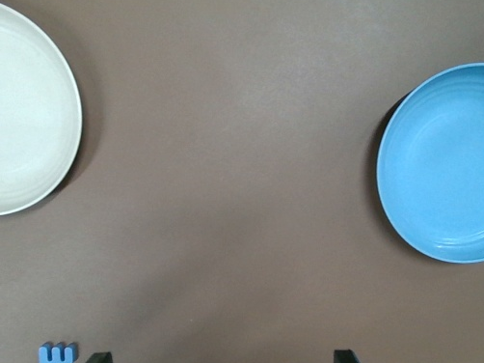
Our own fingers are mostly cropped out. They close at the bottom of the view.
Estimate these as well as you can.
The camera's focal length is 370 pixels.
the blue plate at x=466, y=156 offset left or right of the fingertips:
24.0 cm to the right
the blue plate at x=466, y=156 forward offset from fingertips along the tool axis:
23.4 cm
